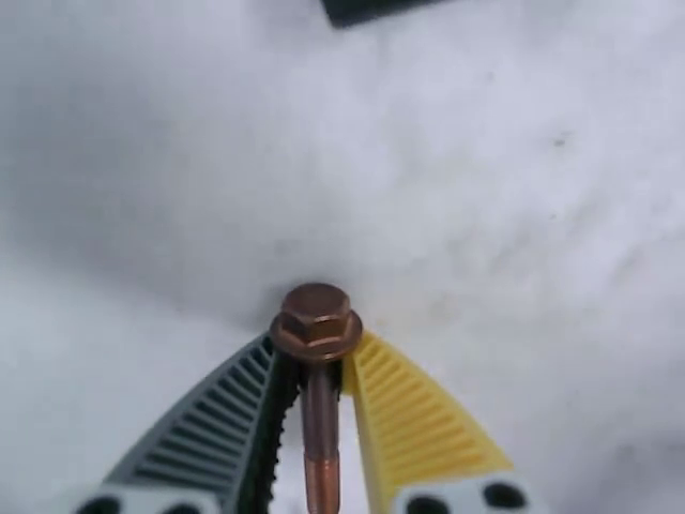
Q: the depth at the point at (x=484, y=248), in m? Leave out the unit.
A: 0.105
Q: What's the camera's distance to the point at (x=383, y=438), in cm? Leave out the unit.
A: 9.2
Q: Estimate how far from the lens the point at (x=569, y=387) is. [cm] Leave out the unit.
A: 12.7
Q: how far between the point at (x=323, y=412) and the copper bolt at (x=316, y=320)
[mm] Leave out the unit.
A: 27
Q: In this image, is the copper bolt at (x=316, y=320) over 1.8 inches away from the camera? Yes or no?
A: Yes
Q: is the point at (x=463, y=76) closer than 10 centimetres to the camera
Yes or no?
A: Yes
